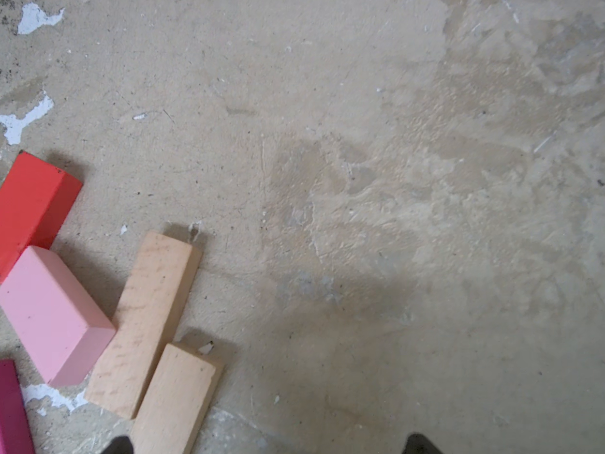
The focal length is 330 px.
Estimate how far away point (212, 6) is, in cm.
18.5
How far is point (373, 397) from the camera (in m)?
0.141
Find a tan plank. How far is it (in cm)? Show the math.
Location: (153, 298)
Opposite edges: (114, 315), (173, 337)
Size in the image = √((173 − 114)² + (337 − 315)²) = 63 px
Real size ≈ 2.8 cm
Depth = focal length × real size / size in the image = 330 × 2.8 / 63 = 14.7 cm
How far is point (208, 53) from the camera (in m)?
0.180
